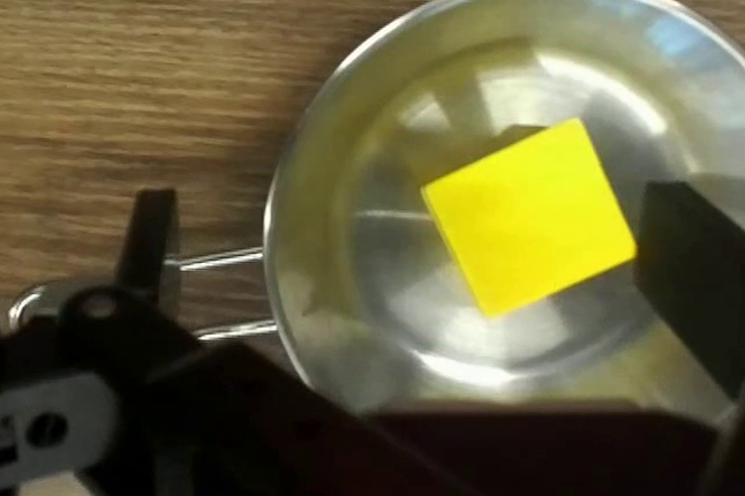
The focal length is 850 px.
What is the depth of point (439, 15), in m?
0.21
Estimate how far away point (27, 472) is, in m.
0.11
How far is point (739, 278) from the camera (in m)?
0.13
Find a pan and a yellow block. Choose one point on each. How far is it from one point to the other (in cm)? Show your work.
Pan: pixel (722, 97), depth ≈ 22.0 cm
Yellow block: pixel (528, 216), depth ≈ 21.1 cm
Gap in the image plane ≈ 6.1 cm
Depth gap = 22.0 - 21.1 = 0.9 cm
Distance = √(gap in the image plane² + depth gap²) = √(6.1² + 0.9²) = 6.2 cm
